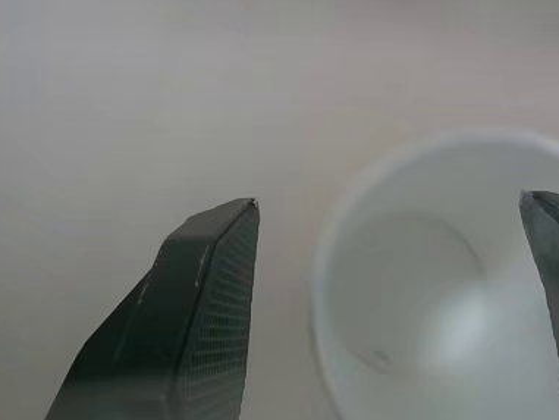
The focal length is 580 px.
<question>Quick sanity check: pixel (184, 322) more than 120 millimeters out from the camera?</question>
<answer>no</answer>
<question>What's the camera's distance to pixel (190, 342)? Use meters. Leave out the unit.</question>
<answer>0.066</answer>
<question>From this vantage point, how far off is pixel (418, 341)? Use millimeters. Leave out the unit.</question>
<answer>188</answer>
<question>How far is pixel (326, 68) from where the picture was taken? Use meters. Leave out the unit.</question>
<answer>0.209</answer>
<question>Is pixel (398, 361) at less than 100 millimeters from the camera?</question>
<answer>no</answer>
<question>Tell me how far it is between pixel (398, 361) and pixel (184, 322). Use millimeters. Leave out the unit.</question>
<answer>132</answer>
